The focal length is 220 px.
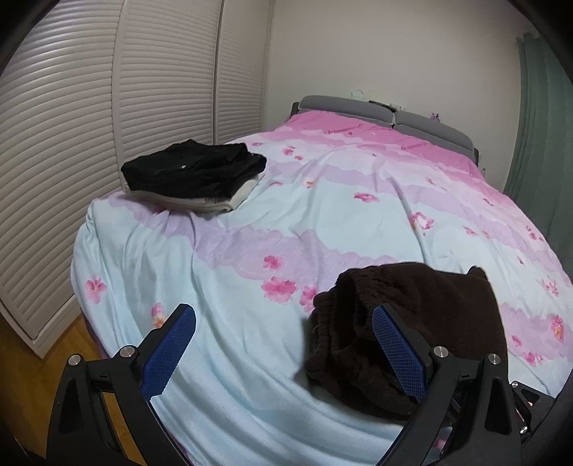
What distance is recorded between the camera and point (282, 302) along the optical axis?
26.4 cm

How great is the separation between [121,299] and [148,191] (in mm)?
248

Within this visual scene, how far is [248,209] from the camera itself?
1.524 ft

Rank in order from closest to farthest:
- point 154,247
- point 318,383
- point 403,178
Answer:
point 318,383 < point 154,247 < point 403,178

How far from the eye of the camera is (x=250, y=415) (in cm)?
15.9

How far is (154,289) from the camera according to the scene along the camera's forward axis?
0.838 feet

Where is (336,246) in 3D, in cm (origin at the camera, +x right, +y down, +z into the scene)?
(9.3, 0.6, 37.7)

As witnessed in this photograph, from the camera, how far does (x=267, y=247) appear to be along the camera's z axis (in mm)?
361

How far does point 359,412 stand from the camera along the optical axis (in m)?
0.153

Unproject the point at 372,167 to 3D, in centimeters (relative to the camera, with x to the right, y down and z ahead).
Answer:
(31.5, -26.6, 69.9)

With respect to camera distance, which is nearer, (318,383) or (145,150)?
(318,383)

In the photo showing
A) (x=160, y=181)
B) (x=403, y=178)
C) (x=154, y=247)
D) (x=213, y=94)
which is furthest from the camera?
(x=213, y=94)

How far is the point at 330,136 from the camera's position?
121.1cm

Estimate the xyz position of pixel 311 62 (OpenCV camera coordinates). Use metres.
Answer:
(0.305, -1.936, 1.755)

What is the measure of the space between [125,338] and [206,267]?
0.562 feet

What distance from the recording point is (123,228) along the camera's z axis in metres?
0.363

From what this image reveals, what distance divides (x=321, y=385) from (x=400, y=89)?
249.2 cm

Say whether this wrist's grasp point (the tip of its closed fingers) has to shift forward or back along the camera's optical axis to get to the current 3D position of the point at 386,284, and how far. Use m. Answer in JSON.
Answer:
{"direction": "forward", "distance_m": 0.062}

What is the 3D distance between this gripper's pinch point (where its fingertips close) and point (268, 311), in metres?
0.130

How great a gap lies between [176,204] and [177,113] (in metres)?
1.143

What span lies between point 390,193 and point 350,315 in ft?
1.570

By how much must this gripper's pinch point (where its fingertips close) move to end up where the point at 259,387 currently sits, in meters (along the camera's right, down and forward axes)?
(-0.022, 0.103, 0.048)

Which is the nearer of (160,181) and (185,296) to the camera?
(185,296)

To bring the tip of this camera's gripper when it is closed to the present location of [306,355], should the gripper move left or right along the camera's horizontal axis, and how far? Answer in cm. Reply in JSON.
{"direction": "right", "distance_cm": 2.5}

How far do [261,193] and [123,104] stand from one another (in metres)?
0.988

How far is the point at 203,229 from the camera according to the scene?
39.7 centimetres

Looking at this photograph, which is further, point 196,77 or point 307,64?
point 307,64
